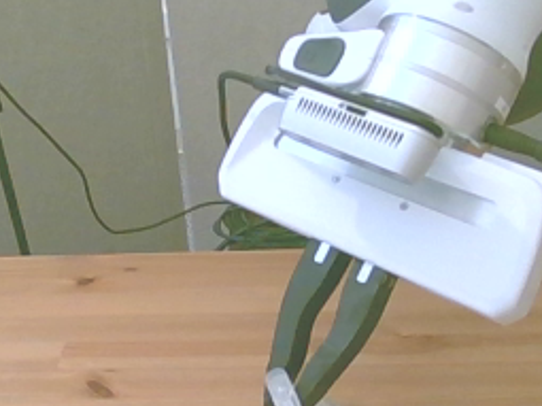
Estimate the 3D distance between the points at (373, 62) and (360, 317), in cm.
13.9
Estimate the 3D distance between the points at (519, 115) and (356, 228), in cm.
17.8
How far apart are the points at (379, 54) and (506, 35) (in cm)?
6.6
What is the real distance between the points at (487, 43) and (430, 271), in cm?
12.0
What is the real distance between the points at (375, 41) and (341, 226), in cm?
10.0
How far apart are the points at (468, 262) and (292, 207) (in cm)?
11.0
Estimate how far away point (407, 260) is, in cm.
44.2
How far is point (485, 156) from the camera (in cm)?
43.3
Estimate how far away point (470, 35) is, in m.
0.428
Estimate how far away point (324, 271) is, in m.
0.472
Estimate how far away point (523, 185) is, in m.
0.419
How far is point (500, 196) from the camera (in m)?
0.424
